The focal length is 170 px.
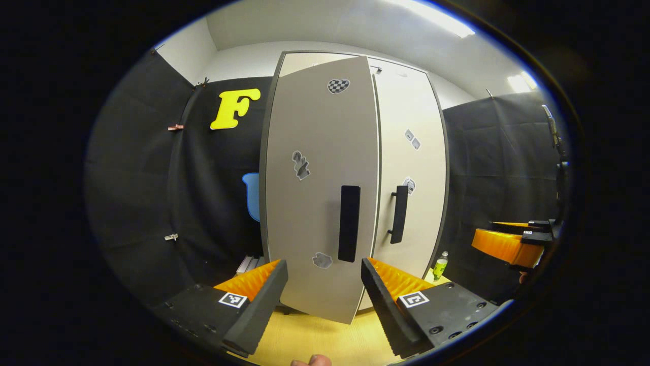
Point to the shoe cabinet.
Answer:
[406,152]

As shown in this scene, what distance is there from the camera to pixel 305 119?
0.33 m

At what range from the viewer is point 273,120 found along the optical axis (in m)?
0.37

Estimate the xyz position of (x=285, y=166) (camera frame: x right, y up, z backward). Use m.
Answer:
(-0.087, 0.048, -0.354)

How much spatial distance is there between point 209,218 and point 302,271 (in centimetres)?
72.4

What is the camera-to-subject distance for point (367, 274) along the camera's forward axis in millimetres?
120

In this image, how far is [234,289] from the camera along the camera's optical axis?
78 millimetres

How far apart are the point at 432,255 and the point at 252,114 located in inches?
44.66

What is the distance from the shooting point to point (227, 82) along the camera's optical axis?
0.73 m

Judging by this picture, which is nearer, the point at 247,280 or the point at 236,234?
the point at 247,280

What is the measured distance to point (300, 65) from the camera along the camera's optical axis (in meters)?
0.37

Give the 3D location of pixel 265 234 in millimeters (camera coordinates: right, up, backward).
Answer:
(-159, -151, -399)

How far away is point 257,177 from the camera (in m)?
0.85

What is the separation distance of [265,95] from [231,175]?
599 mm

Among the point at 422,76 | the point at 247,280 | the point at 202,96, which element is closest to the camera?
the point at 247,280

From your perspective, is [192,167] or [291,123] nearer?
[291,123]

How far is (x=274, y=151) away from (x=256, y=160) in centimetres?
53.7

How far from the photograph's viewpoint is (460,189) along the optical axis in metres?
0.79
